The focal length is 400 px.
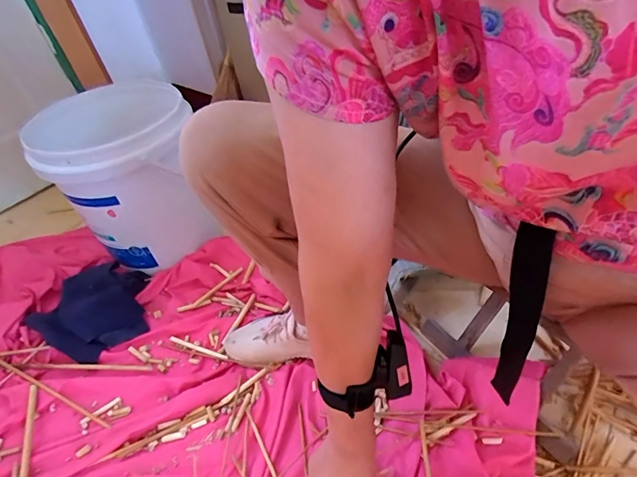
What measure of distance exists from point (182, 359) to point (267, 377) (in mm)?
166

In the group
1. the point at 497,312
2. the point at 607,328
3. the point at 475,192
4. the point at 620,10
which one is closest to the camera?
the point at 620,10

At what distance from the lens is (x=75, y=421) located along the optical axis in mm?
684

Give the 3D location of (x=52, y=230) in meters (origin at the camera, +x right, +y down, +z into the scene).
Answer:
(-0.670, -0.020, 1.064)

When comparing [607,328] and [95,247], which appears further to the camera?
[95,247]

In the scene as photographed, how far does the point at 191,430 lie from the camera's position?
2.112 ft

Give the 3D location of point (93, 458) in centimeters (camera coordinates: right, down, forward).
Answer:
(-33.7, 33.2, 62.9)

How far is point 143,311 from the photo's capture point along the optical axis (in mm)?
802

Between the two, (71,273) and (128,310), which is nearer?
(128,310)

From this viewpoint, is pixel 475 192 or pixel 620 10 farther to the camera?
pixel 475 192

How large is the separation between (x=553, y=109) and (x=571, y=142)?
1.9cm

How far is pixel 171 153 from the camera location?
28.36 inches

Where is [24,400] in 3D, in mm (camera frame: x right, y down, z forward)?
(-488, 271, 702)

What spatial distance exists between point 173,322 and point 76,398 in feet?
0.620

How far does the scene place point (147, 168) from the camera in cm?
71.0

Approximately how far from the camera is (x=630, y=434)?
1.825 feet

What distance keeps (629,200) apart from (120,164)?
26.81 inches

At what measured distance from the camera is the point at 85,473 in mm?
618

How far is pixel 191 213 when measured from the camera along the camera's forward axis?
81.3 centimetres

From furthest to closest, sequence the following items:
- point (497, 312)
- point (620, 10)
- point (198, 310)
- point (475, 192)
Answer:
point (198, 310), point (497, 312), point (475, 192), point (620, 10)

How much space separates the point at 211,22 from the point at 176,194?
59.6 cm

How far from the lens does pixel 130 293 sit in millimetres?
822

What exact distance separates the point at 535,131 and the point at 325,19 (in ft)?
0.378
